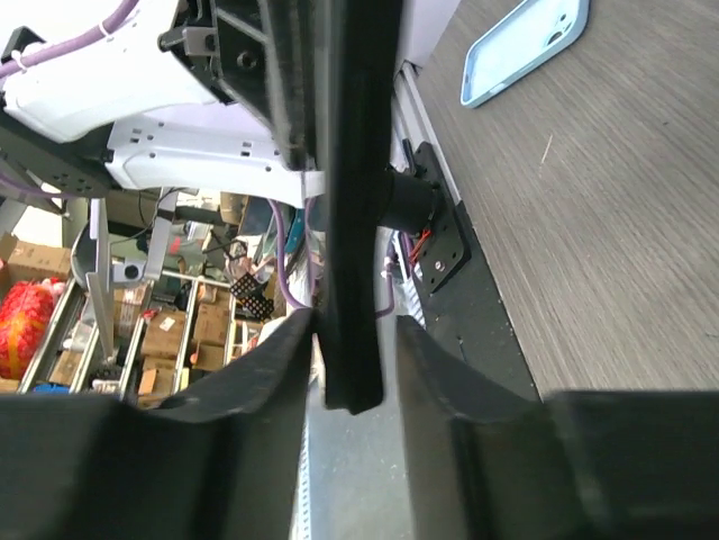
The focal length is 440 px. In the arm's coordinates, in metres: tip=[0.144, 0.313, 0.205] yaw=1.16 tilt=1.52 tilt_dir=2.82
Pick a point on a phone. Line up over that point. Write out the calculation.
Phone: at (540, 28)
Spot straight below the gripper: (695, 402)
Error right in the picture: about 0.011 m, after correcting for the viewing angle (in raw pixels, the point is left of the landing spot)
Error up in the picture: about 0.333 m
Picture right, in the arm's axes = (cos(yaw), sin(yaw)) = (cos(1.16), sin(1.16)) = (0.399, 0.917)
Picture up, in the arm's axes = (-sin(yaw), cos(yaw)) = (-0.917, 0.399)
Move = error right * picture right + error up * picture up = 0.011 * (0.399, 0.917) + 0.333 * (-0.917, 0.399) = (-0.301, 0.143) m
Target = tip + move = (0.144, 0.313) + (-0.301, 0.143) = (-0.157, 0.456) m
Length of the move = sqrt((-0.301)^2 + 0.143^2) = 0.333 m
Lined up to begin with (within 0.02 m)? 0.333 >= 0.02, so no
